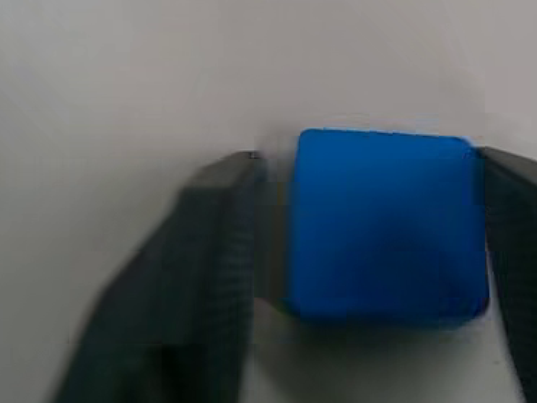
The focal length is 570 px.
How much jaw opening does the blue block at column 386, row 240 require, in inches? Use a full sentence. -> The estimated width of the blue block at column 386, row 240 is 1.2 in.
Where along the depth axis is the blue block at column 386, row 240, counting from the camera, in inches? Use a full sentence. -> The blue block at column 386, row 240 appears at a camera distance of 3.5 in.
